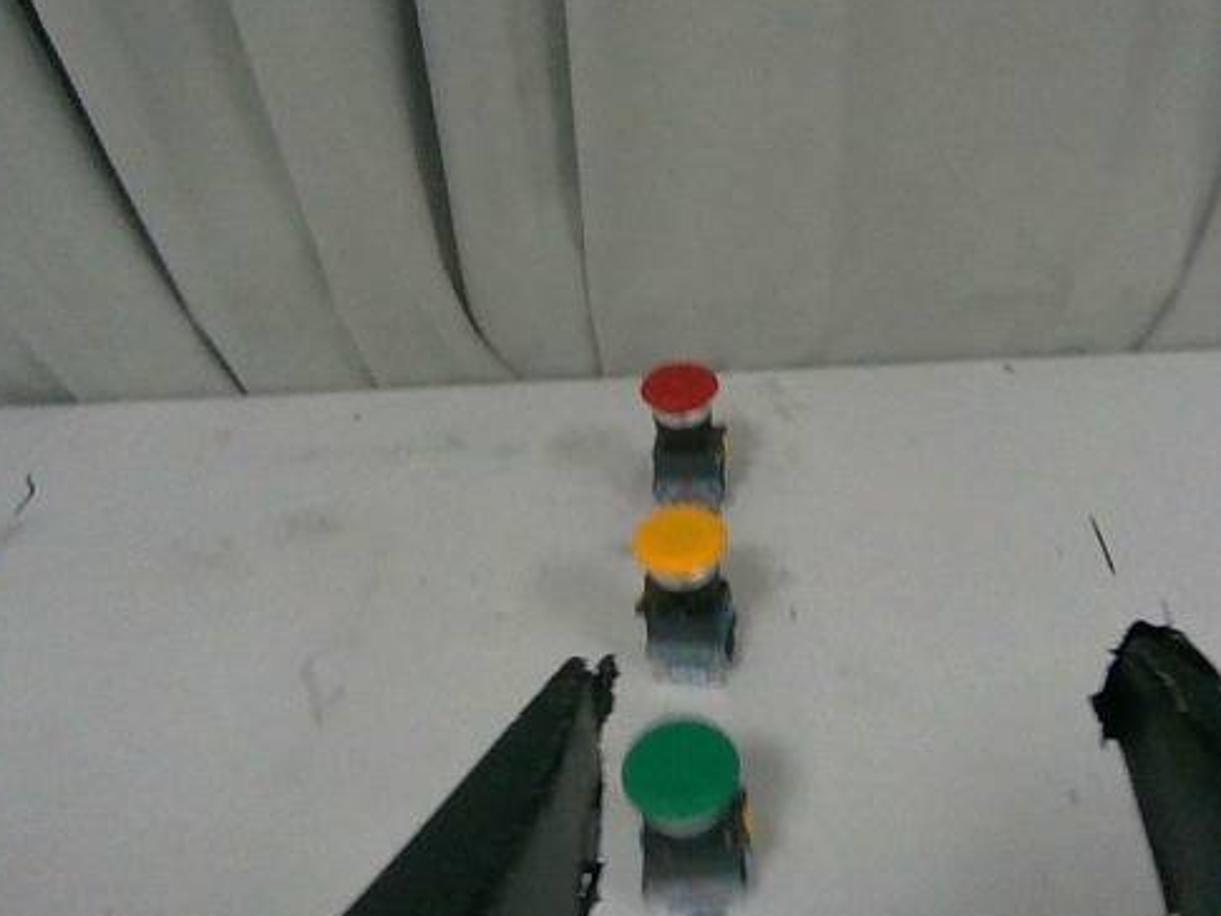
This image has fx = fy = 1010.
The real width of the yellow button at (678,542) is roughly 1.4 in.
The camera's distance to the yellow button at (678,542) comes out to 15.8 in.
